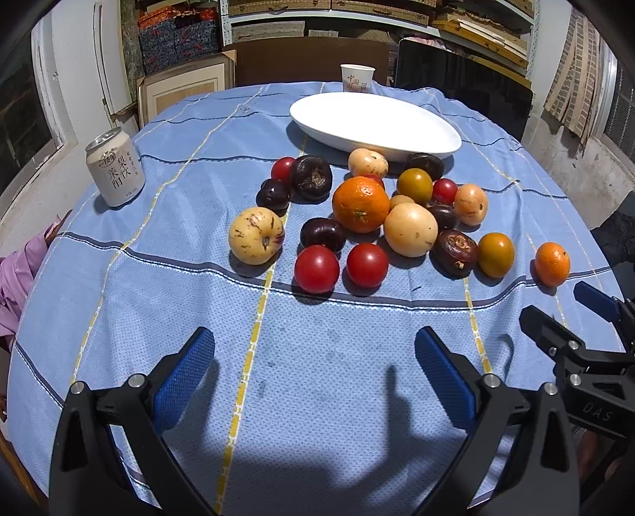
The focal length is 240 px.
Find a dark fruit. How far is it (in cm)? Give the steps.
Position in the image: (318, 232)
Edges: (301, 230), (345, 237)
Size in the image = √((345 − 301)² + (237 − 230)²) = 45 px
True size ≈ 3.2 cm
Distance from the camera = focal length × true size ÷ size in the image = 240 × 3.2 ÷ 45 = 17.1 cm
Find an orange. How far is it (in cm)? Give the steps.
Position in the image: (360, 201)
Edges: (335, 191), (386, 217)
Size in the image = √((386 − 335)² + (217 − 191)²) = 57 px
True size ≈ 4.4 cm
Distance from the camera = focal length × true size ÷ size in the image = 240 × 4.4 ÷ 57 = 18.5 cm
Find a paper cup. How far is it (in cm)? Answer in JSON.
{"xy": [356, 76], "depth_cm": 38.6}
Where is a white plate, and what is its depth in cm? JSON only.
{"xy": [345, 120], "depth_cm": 34.7}
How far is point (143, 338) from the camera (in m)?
0.138
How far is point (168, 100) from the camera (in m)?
0.997
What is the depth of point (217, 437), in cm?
10.6
